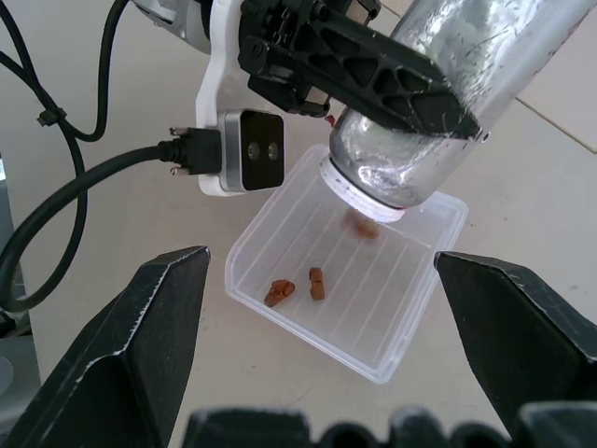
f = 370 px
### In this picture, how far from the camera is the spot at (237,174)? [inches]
6in

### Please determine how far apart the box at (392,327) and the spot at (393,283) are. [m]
0.03m

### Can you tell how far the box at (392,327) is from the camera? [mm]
218mm

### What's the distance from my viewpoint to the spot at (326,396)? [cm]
20cm

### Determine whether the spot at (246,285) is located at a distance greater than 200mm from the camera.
Yes

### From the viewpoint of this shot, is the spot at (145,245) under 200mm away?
No

